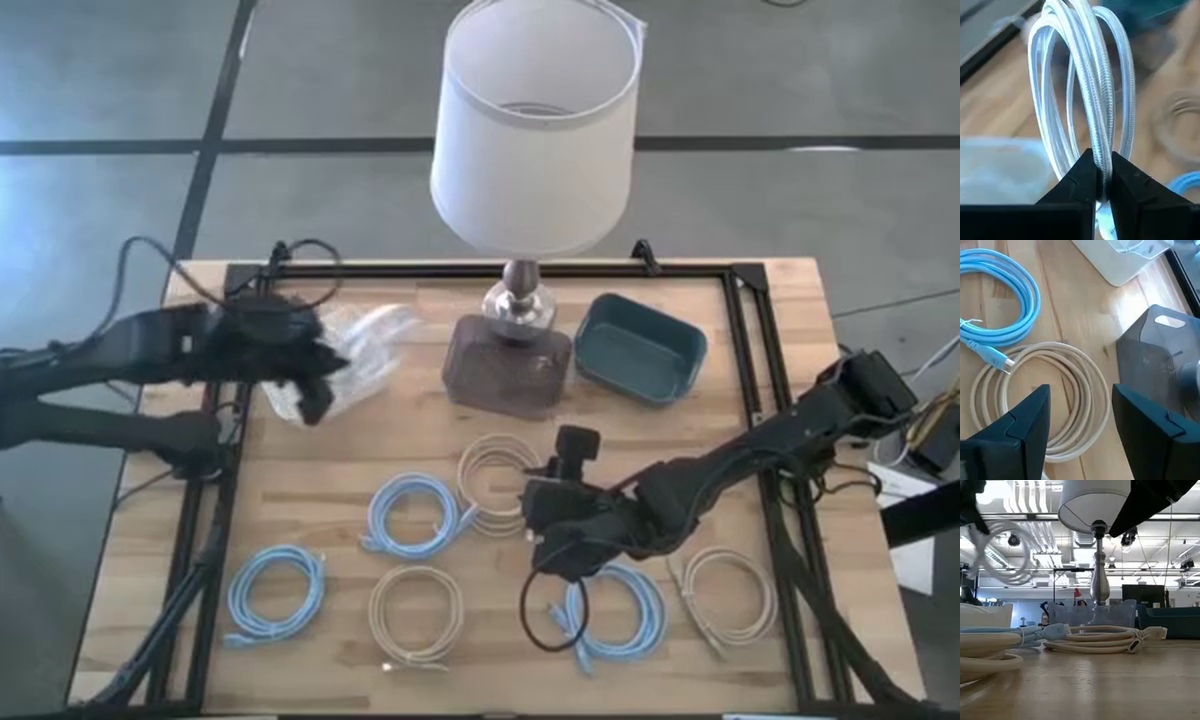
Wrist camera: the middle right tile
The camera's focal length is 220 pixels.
What's the distance between the gripper's fingertips and the beige coil at 1082,400 (cm)?
=> approximately 18.3 cm
